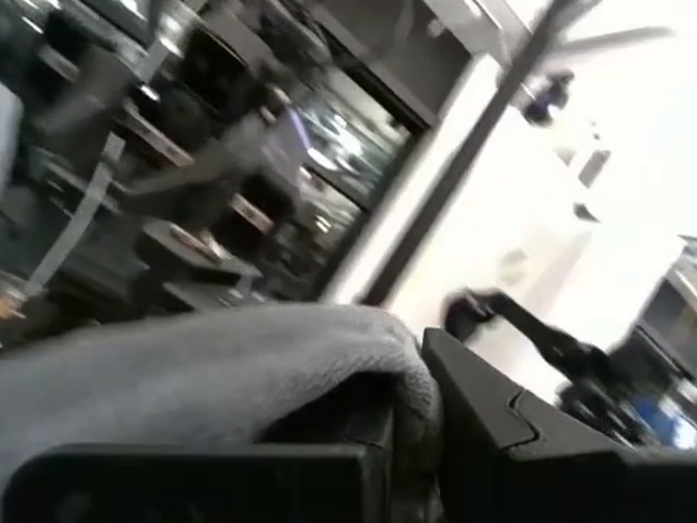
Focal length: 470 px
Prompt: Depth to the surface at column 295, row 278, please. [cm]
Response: 378.3 cm.

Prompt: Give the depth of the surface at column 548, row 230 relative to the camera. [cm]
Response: 328.3 cm.

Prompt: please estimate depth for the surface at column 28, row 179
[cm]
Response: 259.4 cm.

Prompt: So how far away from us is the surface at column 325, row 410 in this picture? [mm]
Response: 65 mm.

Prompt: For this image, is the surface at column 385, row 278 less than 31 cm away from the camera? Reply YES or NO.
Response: NO.

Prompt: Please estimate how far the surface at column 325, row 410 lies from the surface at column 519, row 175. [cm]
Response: 339.6 cm.

